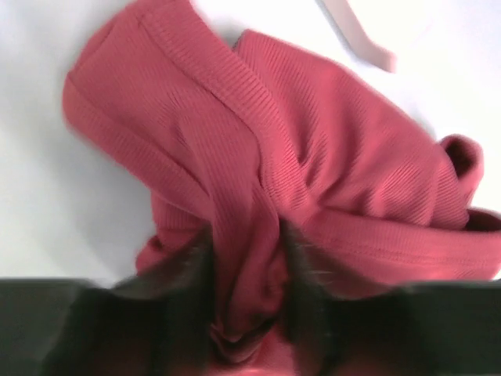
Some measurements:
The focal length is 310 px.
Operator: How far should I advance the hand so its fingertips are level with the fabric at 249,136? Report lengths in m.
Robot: Approximately 0.009 meters.
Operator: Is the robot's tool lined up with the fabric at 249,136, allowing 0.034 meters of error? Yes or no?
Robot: no
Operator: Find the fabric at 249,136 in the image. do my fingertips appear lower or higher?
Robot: Lower.
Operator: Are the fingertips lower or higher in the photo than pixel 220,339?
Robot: Higher.
